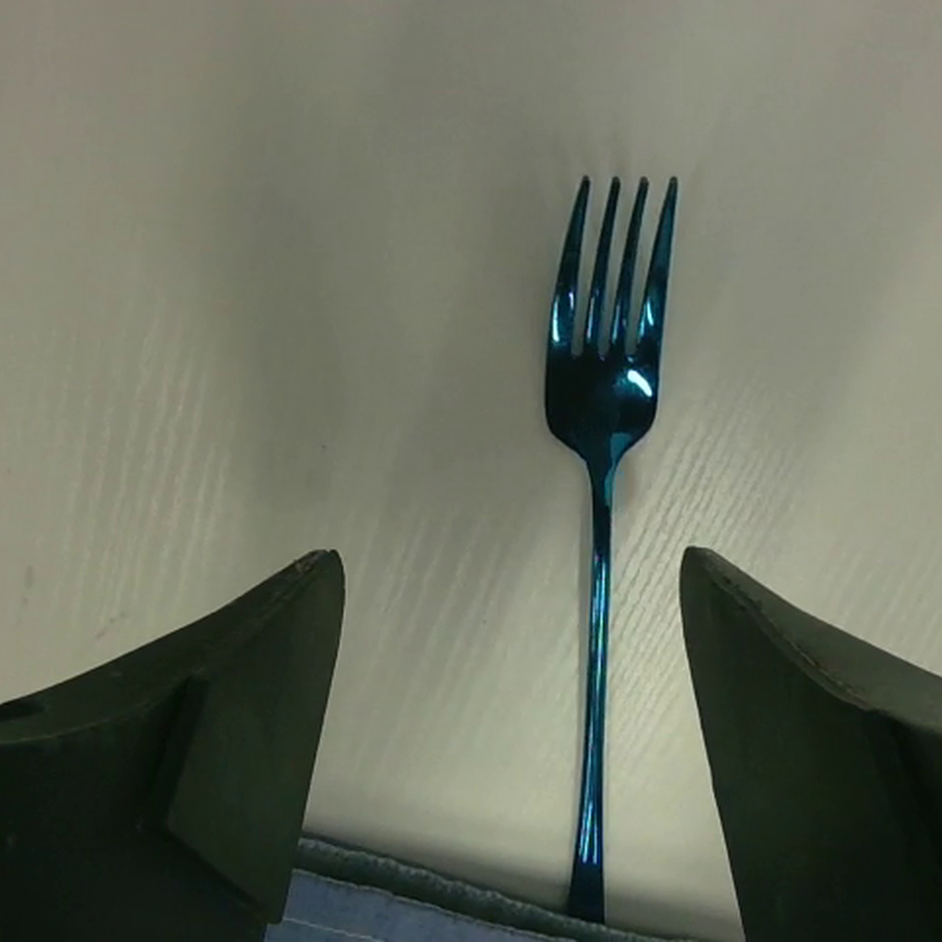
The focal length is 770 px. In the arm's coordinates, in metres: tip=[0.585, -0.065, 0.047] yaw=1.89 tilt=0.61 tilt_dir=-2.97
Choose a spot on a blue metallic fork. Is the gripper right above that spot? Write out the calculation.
Blue metallic fork: pixel (603, 491)
Where the gripper would land: (501, 535)
Error right in the picture: about 0.022 m
Error up in the picture: about 0.010 m
Picture right, in the arm's axes = (cos(yaw), sin(yaw)) = (cos(1.89), sin(1.89)) = (-0.314, 0.949)
Picture up, in the arm's axes = (-sin(yaw), cos(yaw)) = (-0.949, -0.314)
Move = error right * picture right + error up * picture up = 0.022 * (-0.314, 0.949) + 0.010 * (-0.949, -0.314) = (-0.016, 0.018) m
Goal = tip + move = (0.585, -0.065) + (-0.016, 0.018) = (0.569, -0.047) m
Length of the move = sqrt((-0.016)^2 + 0.018^2) = 0.024 m
Lined up (within 0.02 m)? 0.024 >= 0.02, so no
